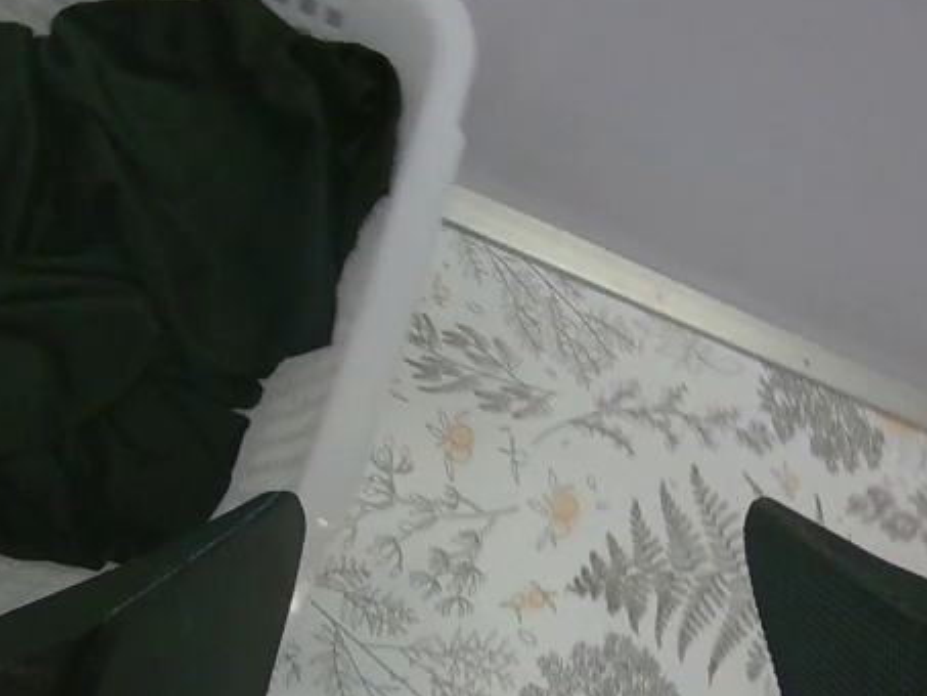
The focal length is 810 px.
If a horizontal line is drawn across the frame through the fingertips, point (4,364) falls above it.
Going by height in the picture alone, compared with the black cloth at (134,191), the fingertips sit lower.
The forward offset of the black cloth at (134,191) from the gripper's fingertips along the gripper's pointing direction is 0.162 meters.
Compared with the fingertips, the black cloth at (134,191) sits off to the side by 0.139 meters left.
